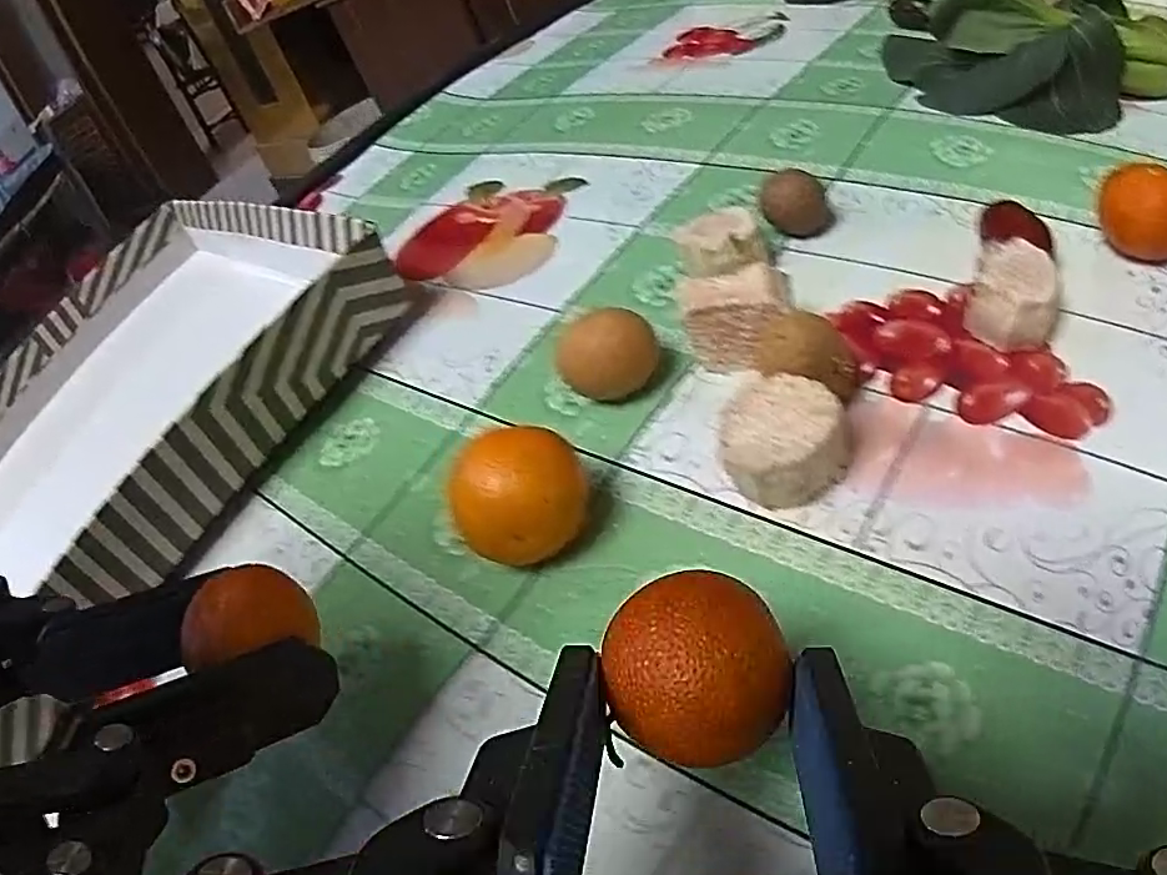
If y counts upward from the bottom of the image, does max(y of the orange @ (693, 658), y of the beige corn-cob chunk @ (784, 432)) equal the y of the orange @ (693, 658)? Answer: No
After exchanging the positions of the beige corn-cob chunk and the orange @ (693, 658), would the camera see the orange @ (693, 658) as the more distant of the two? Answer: Yes
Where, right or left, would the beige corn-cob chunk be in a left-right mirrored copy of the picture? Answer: Left
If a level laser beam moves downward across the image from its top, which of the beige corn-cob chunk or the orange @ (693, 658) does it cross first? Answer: The beige corn-cob chunk
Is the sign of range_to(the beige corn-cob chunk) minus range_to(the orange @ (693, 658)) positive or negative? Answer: Positive
